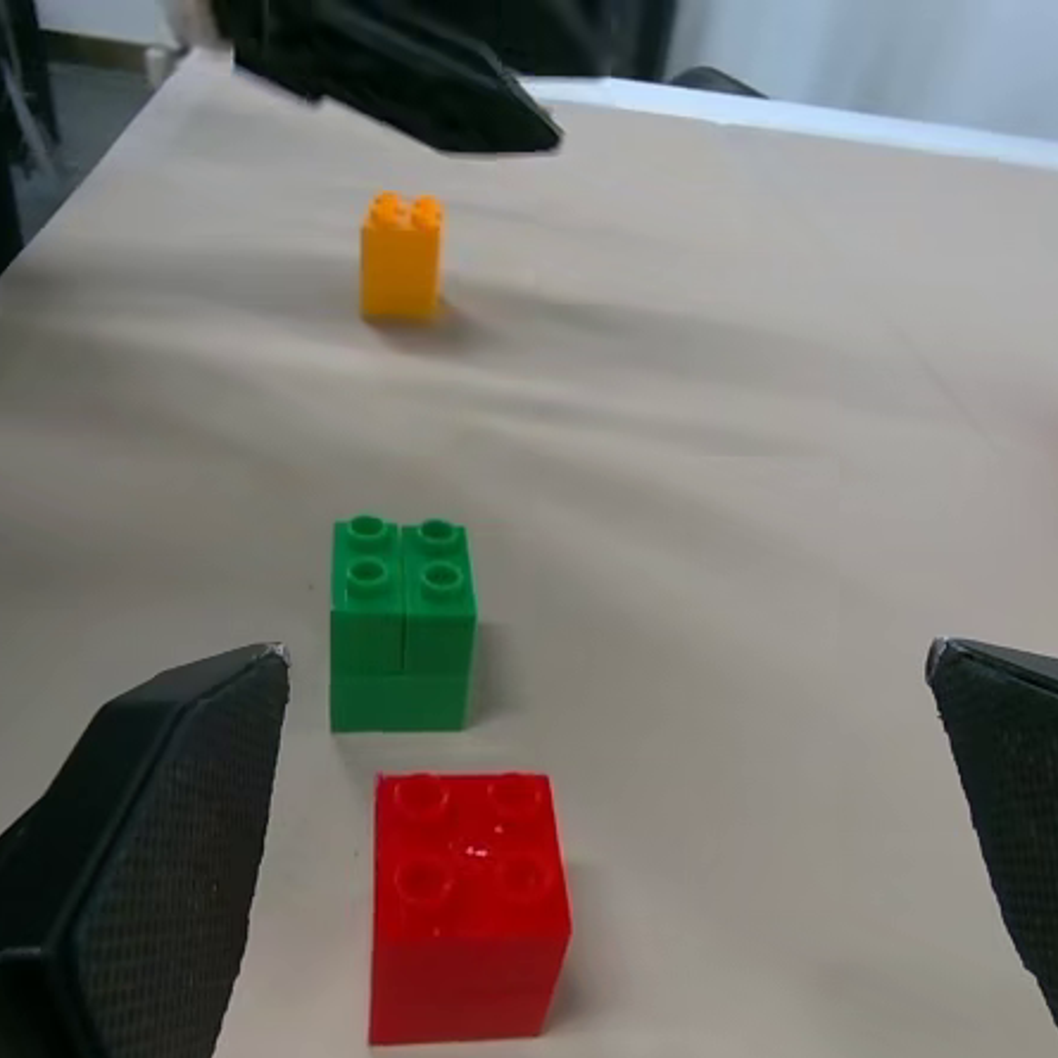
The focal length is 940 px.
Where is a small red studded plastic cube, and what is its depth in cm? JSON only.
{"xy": [474, 914], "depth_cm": 14.6}
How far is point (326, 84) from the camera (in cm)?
28.0
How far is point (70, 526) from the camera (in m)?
0.25
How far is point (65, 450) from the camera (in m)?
0.28
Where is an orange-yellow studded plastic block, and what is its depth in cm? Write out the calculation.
Pixel: (400, 236)
Edges: (401, 200), (401, 319)
Apparent size = 319 - 200 = 119 px
Actual size ≈ 4.5 cm
Distance from the camera = focal length × actual size / apparent size = 940 × 4.5 / 119 = 35.5 cm
